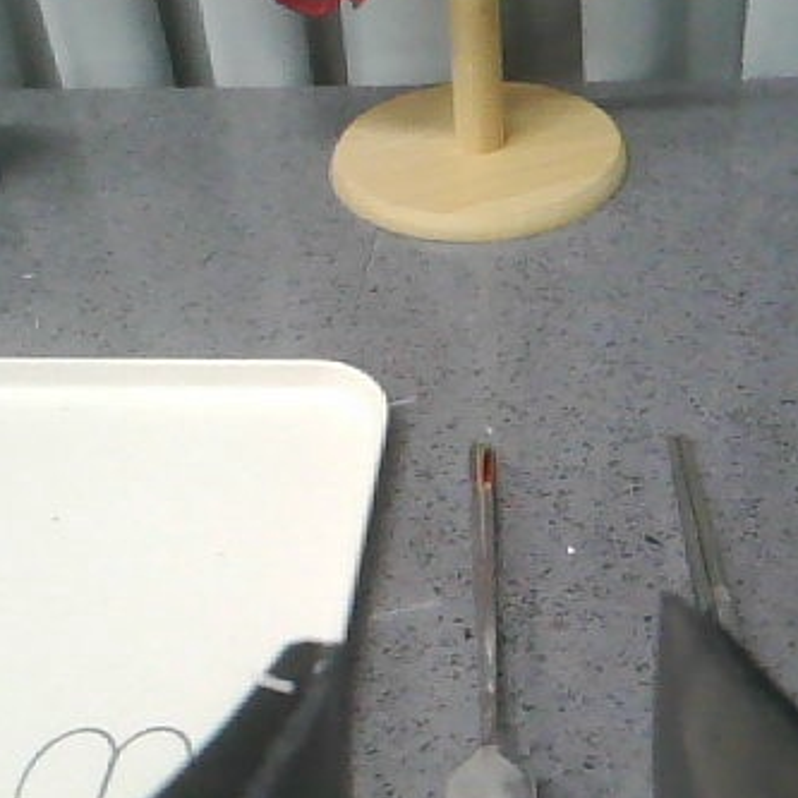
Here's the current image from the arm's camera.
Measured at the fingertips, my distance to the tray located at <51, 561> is 32.0cm.
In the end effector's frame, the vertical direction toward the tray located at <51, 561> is down.
